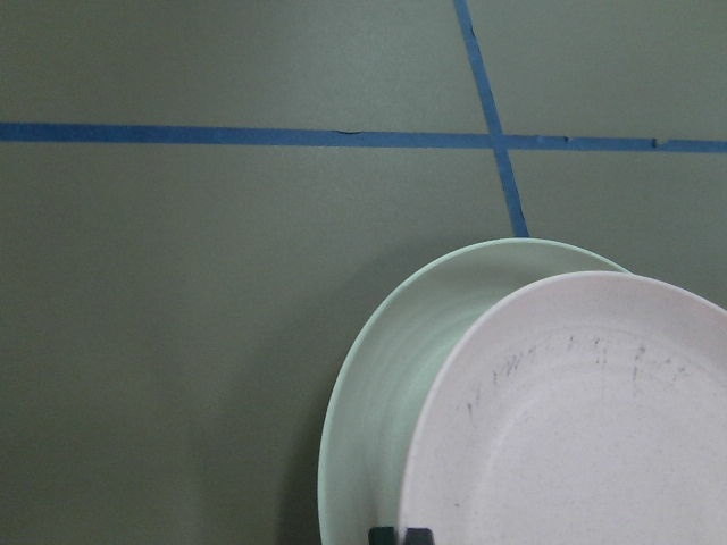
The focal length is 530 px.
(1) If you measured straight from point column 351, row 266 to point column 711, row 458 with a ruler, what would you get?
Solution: 0.186 m
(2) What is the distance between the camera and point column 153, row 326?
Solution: 0.236 m
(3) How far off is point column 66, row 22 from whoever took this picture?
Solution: 0.269 m
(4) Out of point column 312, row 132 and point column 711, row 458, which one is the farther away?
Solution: point column 312, row 132
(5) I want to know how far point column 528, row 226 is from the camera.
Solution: 0.311 m
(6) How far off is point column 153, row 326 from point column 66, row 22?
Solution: 0.167 m
